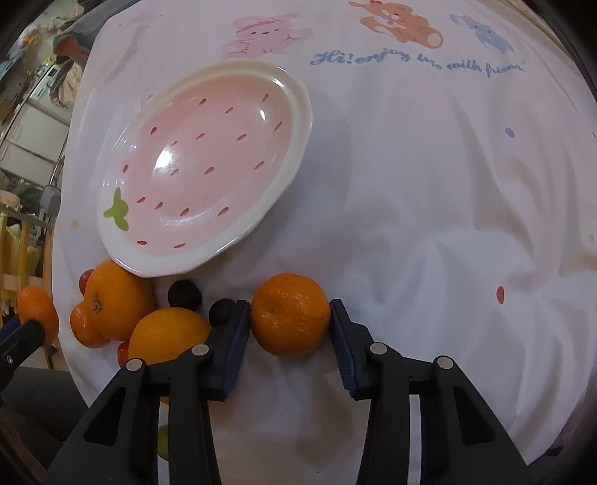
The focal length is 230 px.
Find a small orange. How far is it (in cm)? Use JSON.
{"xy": [290, 315], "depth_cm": 10.1}
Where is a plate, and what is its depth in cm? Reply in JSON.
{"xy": [295, 149], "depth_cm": 12.7}
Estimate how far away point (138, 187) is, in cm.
17.5
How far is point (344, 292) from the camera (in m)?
0.121
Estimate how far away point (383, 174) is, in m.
0.126
